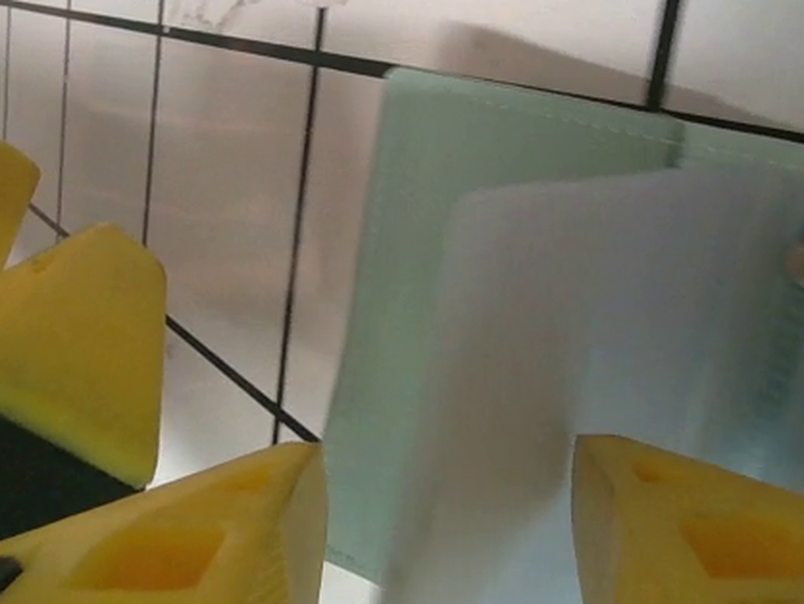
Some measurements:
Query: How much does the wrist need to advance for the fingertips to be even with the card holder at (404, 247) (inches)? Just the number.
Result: 3.2
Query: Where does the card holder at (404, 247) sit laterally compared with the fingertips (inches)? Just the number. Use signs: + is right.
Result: -0.3
